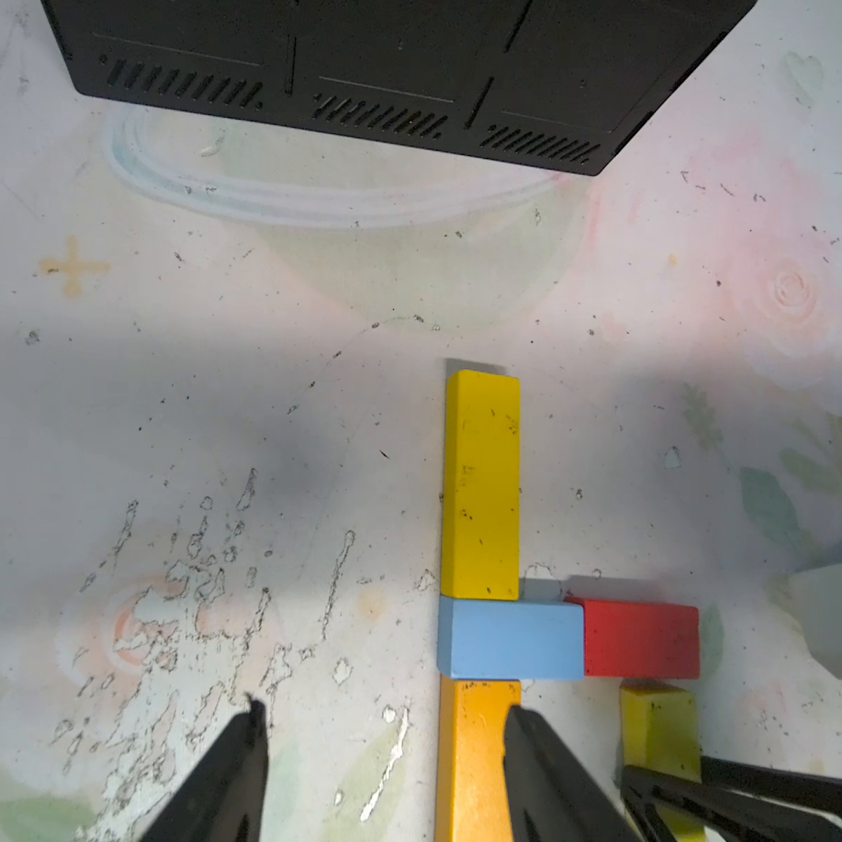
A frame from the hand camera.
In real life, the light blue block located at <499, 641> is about 2.4 inches long.
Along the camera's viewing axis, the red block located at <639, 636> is 8.1 inches out.
